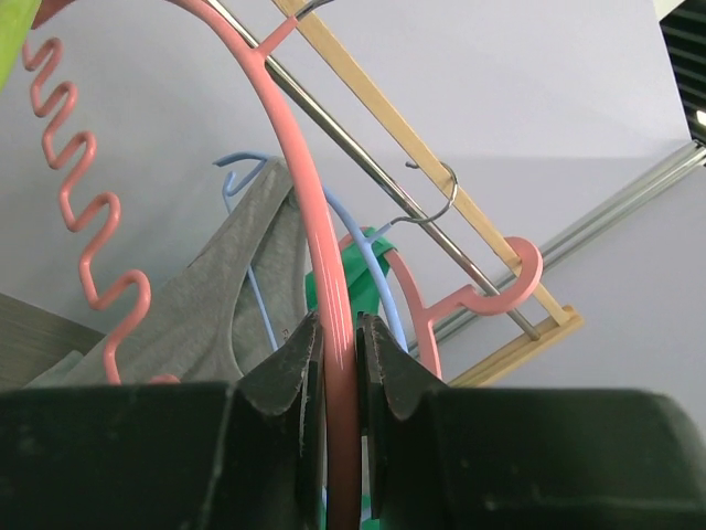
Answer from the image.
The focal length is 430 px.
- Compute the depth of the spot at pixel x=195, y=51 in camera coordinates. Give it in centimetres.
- 48.6 centimetres
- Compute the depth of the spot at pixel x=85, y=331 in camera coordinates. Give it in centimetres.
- 68.8 centimetres
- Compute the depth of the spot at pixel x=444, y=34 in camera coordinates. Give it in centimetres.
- 53.6 centimetres
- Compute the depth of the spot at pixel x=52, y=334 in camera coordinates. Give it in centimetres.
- 64.5 centimetres
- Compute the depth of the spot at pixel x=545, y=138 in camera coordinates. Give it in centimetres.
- 66.7 centimetres
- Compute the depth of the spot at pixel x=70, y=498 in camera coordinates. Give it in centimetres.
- 2.9 centimetres
